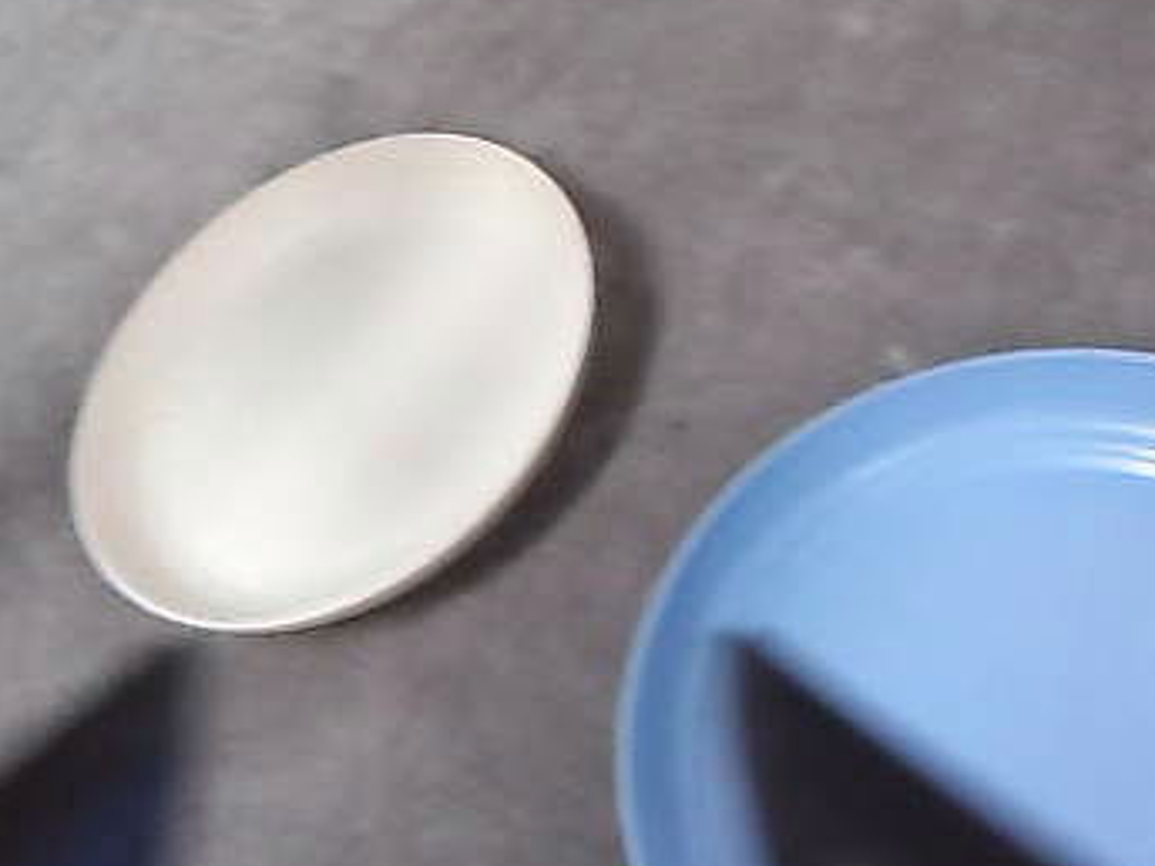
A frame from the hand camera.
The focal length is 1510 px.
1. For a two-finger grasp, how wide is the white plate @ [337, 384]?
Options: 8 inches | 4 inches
8 inches
